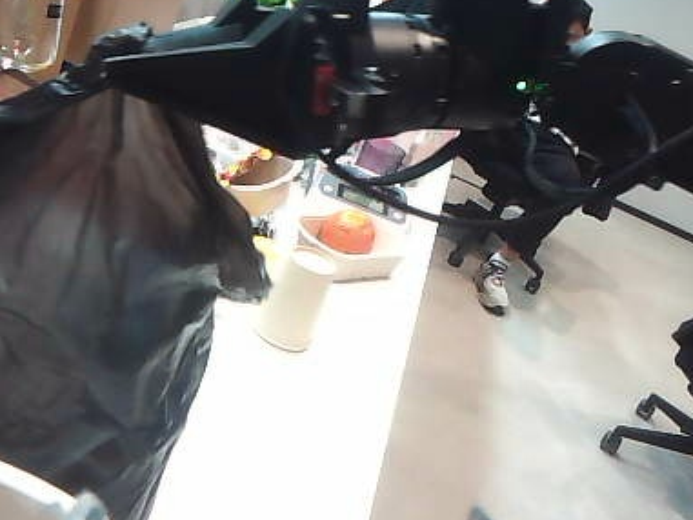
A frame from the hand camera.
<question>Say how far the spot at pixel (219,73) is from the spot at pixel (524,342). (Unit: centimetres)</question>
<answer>Best guess: 294.4 cm.</answer>
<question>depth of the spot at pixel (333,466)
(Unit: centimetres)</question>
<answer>Approximately 78.3 cm.</answer>
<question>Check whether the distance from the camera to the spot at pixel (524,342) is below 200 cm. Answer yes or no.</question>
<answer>no</answer>
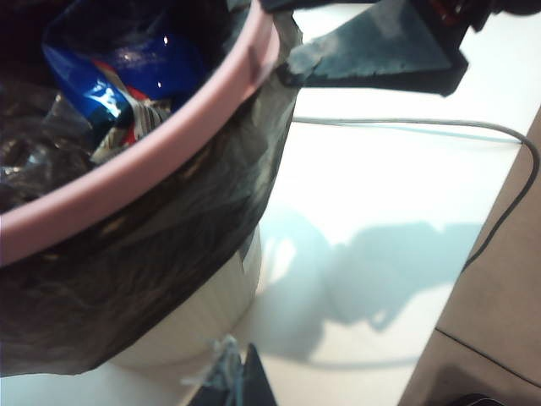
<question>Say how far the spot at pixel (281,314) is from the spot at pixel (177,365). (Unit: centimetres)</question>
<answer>Best guess: 10.2 cm.</answer>
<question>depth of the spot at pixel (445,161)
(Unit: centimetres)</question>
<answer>Approximately 44.2 cm.</answer>
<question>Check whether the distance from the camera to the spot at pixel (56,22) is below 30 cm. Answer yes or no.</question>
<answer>yes</answer>
